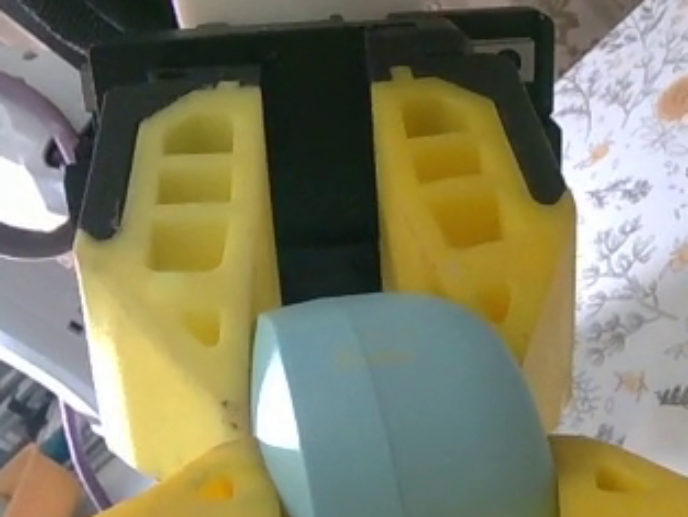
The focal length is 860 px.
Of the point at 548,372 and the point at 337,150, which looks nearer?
the point at 548,372

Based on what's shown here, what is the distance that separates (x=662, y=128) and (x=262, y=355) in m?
0.51

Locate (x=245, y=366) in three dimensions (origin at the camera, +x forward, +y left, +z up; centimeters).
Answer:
(10.3, 1.1, -1.2)

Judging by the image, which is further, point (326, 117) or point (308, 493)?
point (326, 117)

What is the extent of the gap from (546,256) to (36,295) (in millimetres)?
407

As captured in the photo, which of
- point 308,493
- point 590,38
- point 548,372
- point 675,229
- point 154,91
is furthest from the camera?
point 590,38

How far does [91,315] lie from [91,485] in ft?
1.36

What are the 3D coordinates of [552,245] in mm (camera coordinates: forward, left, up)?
(116, -28, 2)

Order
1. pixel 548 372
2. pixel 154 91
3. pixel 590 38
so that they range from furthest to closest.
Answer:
pixel 590 38, pixel 154 91, pixel 548 372

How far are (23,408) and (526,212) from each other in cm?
135.2

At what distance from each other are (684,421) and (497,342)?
0.32 metres

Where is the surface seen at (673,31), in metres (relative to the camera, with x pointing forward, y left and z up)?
(0.593, -0.239, 0.163)

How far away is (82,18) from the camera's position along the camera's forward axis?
0.803ft

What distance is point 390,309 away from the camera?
0.290ft

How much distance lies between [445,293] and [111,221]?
4.6 cm

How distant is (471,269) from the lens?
0.372ft

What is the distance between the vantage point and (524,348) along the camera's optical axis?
10.5 centimetres

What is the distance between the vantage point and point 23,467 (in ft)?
3.06

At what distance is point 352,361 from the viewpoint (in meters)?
0.08

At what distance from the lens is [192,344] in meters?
0.10

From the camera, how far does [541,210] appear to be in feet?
0.40

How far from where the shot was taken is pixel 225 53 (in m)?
0.15

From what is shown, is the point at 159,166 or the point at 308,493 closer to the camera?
the point at 308,493
